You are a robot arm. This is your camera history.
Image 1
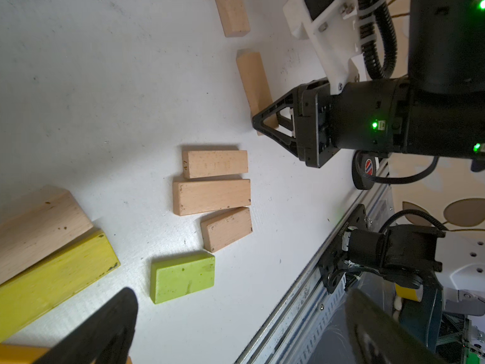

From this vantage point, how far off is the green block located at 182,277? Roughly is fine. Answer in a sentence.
Along the camera's viewing axis, the green block located at 182,277 is 0.19 metres out.
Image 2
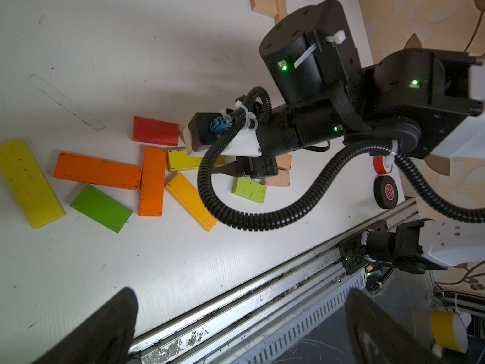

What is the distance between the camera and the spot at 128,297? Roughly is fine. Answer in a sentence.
The spot at 128,297 sits 0.09 metres from the camera.
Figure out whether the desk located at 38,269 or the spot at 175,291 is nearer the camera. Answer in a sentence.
Of the spot at 175,291 and the desk located at 38,269, the shallower in depth is the desk located at 38,269.
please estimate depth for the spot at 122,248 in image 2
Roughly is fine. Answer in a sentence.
By my estimate, the spot at 122,248 in image 2 is 0.27 metres from the camera.
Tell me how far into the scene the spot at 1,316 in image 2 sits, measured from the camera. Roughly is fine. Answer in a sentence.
Along the camera's viewing axis, the spot at 1,316 in image 2 is 0.21 metres out.
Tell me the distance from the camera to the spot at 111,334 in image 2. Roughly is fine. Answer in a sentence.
Looking through the camera, the spot at 111,334 in image 2 is about 0.08 metres away.
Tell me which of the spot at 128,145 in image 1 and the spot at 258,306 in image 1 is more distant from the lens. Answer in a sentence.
Seen from the camera, of the spot at 128,145 in image 1 and the spot at 258,306 in image 1 the further one is the spot at 258,306 in image 1.
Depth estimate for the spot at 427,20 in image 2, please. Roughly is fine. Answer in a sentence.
Relative to the camera, the spot at 427,20 in image 2 sits at a depth of 0.59 metres.
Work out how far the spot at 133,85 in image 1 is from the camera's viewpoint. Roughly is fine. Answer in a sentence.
The distance between the lens and the spot at 133,85 in image 1 is 0.18 metres.
